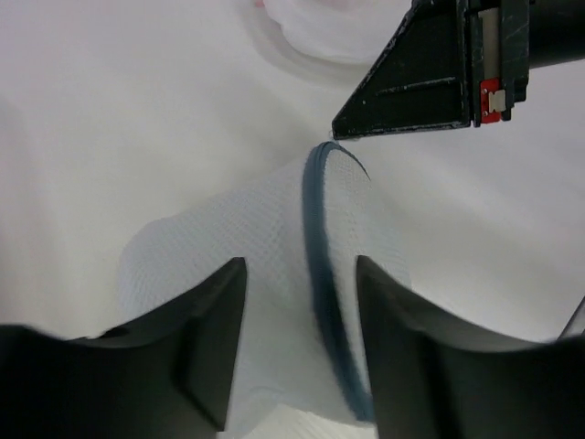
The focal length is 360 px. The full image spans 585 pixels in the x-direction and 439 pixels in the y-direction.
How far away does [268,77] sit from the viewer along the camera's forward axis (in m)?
0.40

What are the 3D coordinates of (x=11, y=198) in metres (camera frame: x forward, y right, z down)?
(0.334, -0.270, -0.020)

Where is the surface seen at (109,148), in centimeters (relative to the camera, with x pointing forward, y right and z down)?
(35.9, -19.1, -7.2)

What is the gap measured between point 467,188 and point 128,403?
0.38 meters

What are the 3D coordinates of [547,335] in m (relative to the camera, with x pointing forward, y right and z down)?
(0.326, 0.231, 0.106)

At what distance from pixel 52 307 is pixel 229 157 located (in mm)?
208

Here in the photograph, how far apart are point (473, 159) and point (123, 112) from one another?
14.83 inches

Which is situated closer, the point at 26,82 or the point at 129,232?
the point at 129,232

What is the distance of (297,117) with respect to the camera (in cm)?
38.8

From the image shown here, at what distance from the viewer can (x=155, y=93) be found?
0.39m

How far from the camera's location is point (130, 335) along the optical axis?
2.72 inches

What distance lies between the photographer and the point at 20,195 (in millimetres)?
336

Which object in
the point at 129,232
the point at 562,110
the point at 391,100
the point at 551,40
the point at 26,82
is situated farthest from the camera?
the point at 562,110

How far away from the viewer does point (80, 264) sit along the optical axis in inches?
12.52

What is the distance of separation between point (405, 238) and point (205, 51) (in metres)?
0.31

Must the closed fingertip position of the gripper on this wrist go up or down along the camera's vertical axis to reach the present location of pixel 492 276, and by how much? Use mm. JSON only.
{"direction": "down", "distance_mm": 35}

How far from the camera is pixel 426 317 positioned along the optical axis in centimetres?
8.3

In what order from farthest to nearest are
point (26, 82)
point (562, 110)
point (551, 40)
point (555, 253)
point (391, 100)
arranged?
point (562, 110) > point (26, 82) > point (555, 253) > point (391, 100) > point (551, 40)

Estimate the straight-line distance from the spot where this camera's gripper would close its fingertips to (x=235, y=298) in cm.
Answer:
3.6

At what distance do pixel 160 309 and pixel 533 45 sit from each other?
0.623ft

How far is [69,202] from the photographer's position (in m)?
0.34

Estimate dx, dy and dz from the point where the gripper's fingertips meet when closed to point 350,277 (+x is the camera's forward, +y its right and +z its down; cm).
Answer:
(2.0, 2.4, 0.8)

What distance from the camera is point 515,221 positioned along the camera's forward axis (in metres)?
0.36

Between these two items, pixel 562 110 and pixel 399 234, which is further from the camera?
pixel 562 110

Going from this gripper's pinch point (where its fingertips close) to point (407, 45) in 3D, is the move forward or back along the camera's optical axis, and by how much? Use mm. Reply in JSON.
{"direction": "forward", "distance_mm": 40}

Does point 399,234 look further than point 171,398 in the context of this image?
Yes

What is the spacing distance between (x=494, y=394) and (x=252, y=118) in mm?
369
